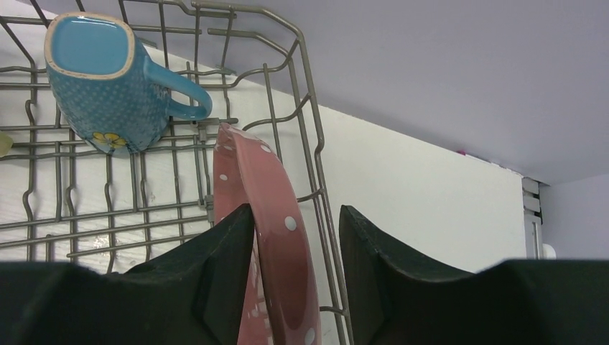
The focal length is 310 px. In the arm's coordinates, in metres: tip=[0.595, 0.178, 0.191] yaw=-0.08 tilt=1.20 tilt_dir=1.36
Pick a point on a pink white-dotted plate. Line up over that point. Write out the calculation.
Pink white-dotted plate: at (269, 215)
Spot straight below the gripper: (295, 210)
Offset right in the image ≈ -0.016 m
Offset up in the image ≈ -0.005 m
Image right, in the arm's axes = (cos(yaw), sin(yaw)) = (cos(-0.08), sin(-0.08)) = (0.997, -0.080)
Image up, in the arm's axes = (-sin(yaw), cos(yaw)) = (0.080, 0.997)
Move = offset right × image right + offset up × image up = -0.016 × (0.997, -0.080) + (-0.005) × (0.080, 0.997) = (-0.016, -0.004) m
Target = tip + move = (0.595, 0.178) + (-0.016, -0.004) = (0.579, 0.174) m
Length of the move = √((-0.016)² + (-0.004)²) = 0.016 m
Already lined up (within 0.02 m)? 0.016 < 0.02, so yes
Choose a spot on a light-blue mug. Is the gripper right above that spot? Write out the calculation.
Light-blue mug: at (100, 80)
Spot straight below the gripper: (295, 210)
Offset right in the image ≈ -0.112 m
Offset up in the image ≈ 0.088 m
Image right, in the arm's axes = (cos(yaw), sin(yaw)) = (cos(-0.08), sin(-0.08)) = (0.997, -0.080)
Image up, in the arm's axes = (-sin(yaw), cos(yaw)) = (0.080, 0.997)
Move = offset right × image right + offset up × image up = -0.112 × (0.997, -0.080) + 0.088 × (0.080, 0.997) = (-0.105, 0.097) m
Target = tip + move = (0.595, 0.178) + (-0.105, 0.097) = (0.490, 0.275) m
Length of the move = √((-0.105)² + 0.097²) = 0.143 m
Lined up (within 0.02 m)? 0.143 ≥ 0.02, so no
